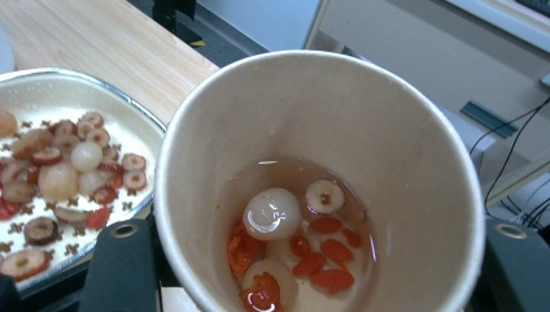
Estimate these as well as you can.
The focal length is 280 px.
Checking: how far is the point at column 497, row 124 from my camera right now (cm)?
approximately 115.4 centimetres
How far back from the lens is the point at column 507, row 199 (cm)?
approximately 146.1 centimetres
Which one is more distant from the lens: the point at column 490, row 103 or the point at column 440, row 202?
the point at column 490, row 103
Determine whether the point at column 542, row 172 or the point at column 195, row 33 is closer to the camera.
the point at column 542, row 172
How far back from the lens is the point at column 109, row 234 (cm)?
approximately 6.7 centimetres
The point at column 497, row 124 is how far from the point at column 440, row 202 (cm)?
approximately 139.7 centimetres
